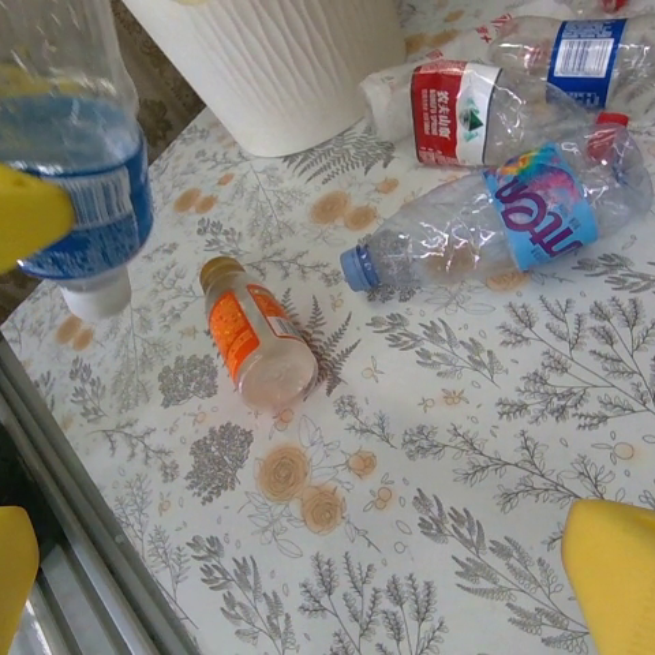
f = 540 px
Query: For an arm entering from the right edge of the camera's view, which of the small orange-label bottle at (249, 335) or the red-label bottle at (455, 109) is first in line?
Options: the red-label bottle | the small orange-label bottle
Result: the red-label bottle
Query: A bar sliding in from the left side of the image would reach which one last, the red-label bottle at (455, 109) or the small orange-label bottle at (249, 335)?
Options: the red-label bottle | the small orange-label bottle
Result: the red-label bottle
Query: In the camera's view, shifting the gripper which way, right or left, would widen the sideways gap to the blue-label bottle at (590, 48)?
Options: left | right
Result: left
